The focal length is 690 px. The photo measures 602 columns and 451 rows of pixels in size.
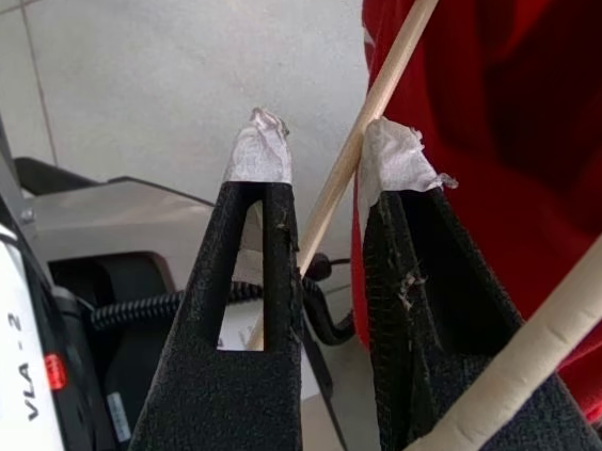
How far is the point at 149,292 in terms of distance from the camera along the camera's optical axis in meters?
0.641

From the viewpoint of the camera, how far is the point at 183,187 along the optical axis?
0.948 metres

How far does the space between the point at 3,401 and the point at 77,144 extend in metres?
0.692

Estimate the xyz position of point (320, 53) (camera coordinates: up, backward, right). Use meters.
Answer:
(0.252, -0.996, 0.028)

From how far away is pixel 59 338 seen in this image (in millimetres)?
428

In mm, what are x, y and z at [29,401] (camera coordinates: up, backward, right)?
(-94, -373, -146)

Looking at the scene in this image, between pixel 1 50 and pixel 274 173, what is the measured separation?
3.623 ft

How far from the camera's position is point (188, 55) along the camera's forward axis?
1018 millimetres

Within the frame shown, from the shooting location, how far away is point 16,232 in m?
0.439

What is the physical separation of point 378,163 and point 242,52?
94.0 centimetres

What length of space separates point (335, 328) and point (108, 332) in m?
0.269

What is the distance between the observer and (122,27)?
1.047 metres

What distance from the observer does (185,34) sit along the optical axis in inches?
40.54

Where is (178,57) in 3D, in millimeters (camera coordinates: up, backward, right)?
(255, -1018, -185)

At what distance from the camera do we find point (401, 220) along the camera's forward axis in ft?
0.325

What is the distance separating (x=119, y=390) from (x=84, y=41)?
634 mm

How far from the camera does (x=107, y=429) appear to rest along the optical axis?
20.10 inches
